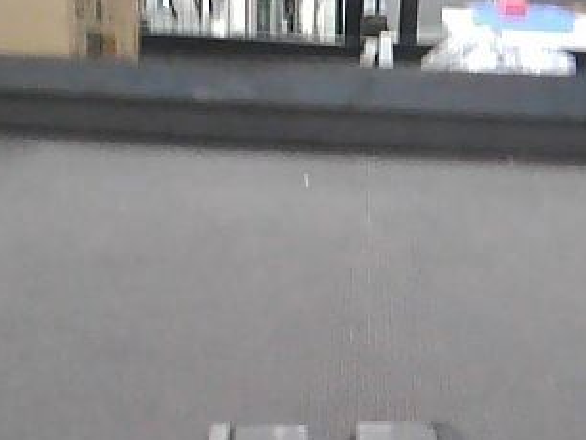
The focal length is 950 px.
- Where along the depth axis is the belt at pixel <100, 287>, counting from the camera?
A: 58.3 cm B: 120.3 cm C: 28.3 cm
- A: 58.3 cm
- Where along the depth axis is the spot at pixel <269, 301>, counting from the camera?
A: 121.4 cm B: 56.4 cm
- B: 56.4 cm
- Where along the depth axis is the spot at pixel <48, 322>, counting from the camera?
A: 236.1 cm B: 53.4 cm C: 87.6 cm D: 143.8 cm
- B: 53.4 cm
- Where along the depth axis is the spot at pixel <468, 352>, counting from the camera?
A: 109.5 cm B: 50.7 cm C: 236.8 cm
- B: 50.7 cm
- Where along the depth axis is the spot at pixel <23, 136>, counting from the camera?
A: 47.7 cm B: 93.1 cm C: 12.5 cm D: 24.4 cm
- B: 93.1 cm
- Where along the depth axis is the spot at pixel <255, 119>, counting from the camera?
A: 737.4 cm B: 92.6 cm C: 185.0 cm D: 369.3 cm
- B: 92.6 cm
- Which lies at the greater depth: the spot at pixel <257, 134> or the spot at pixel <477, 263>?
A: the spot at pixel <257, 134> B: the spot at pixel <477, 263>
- A: the spot at pixel <257, 134>
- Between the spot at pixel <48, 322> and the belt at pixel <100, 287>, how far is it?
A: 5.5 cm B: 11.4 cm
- A: 5.5 cm
